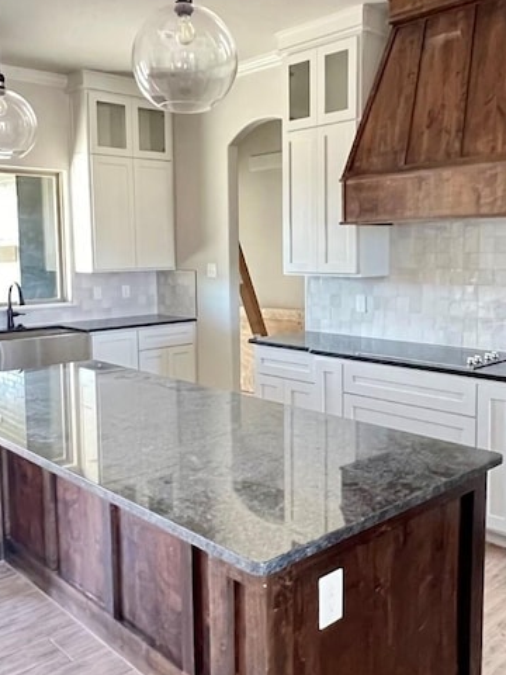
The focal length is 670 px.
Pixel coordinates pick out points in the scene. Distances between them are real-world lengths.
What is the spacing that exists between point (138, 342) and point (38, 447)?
143 inches

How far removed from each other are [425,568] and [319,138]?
3.04 m

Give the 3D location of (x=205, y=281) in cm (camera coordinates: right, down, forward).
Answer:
(-41, -50, 587)

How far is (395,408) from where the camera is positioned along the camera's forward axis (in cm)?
371

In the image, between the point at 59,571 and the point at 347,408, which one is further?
the point at 347,408

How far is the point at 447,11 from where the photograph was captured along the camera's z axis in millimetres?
3512

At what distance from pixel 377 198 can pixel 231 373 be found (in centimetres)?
248

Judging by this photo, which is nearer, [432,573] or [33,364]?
[432,573]

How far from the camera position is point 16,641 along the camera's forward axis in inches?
105

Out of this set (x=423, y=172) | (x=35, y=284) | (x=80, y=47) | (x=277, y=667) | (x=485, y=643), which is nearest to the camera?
(x=277, y=667)

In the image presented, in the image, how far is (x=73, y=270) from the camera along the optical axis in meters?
5.72

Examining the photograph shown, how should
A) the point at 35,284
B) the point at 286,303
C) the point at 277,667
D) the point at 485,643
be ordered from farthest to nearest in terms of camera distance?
1. the point at 286,303
2. the point at 35,284
3. the point at 485,643
4. the point at 277,667

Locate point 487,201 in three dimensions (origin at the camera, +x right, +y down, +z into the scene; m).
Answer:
(1.17, -0.68, 3.31)

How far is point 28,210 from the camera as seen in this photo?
5615 millimetres

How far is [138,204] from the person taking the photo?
5739 mm

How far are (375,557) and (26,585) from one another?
2.03 m

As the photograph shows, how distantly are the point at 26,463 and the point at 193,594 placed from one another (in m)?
1.30

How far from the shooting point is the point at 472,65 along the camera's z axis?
3.38 m

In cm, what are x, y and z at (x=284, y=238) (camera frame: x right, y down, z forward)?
(22, -69, 458)

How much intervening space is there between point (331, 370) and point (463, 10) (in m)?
2.10

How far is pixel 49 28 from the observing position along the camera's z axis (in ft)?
13.9

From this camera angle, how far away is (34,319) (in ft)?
18.1

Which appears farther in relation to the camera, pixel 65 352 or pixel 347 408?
pixel 65 352
